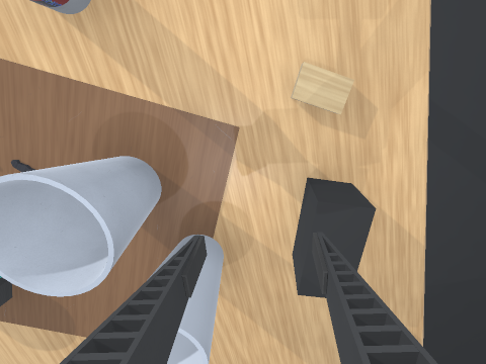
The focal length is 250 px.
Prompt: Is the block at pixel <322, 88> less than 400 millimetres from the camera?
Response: yes

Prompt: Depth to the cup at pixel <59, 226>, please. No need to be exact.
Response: about 194 millimetres

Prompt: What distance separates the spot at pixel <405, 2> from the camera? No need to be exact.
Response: about 162 millimetres

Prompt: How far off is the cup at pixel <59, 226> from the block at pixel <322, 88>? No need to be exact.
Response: about 212 millimetres

